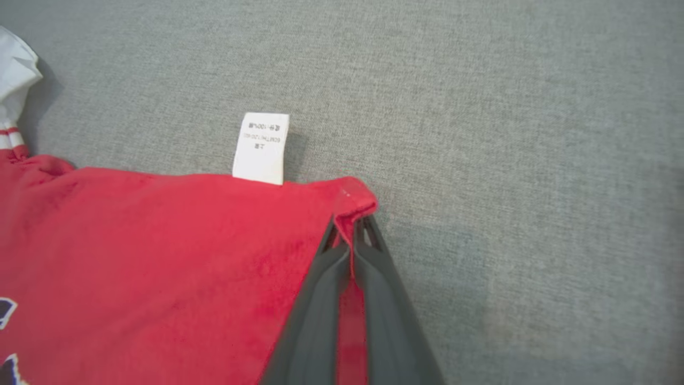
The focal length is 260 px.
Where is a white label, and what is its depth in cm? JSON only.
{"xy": [259, 153], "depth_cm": 12.7}
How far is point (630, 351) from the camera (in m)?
0.10
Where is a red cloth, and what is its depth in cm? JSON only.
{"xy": [155, 262], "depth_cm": 12.7}
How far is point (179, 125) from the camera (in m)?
0.15
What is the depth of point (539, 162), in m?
0.12
